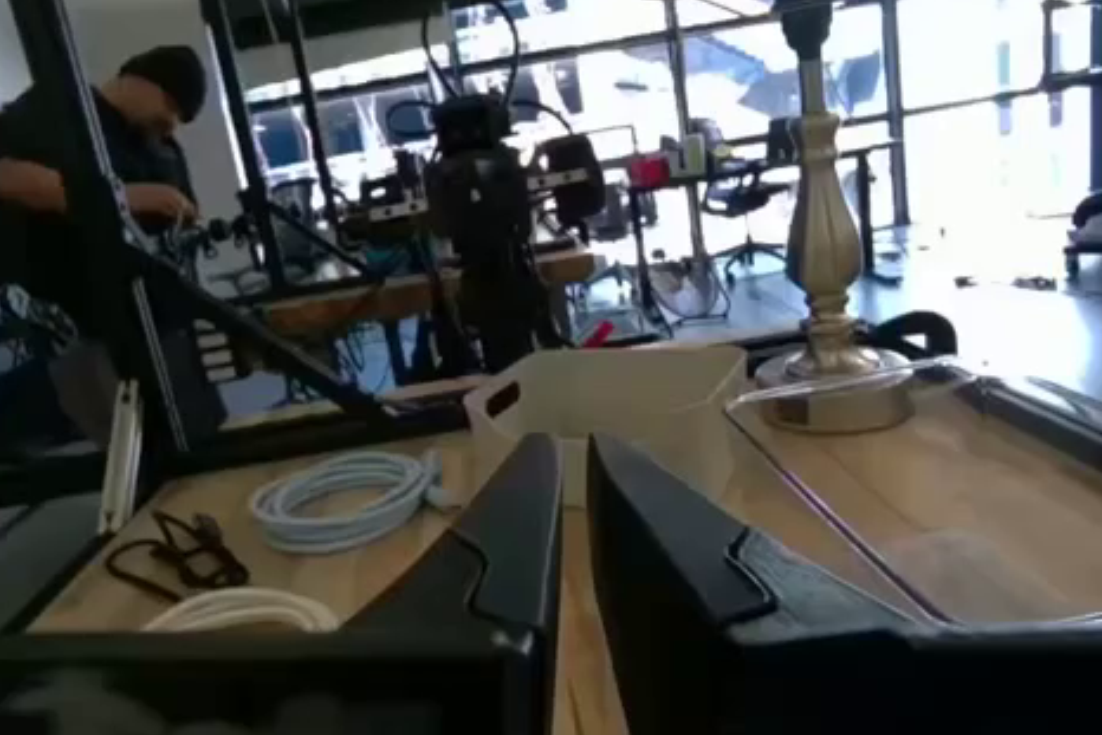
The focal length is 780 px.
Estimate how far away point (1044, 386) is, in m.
0.59
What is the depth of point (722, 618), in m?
0.06
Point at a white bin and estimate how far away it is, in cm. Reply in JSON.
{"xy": [656, 386], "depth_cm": 63.4}
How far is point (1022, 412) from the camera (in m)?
0.56
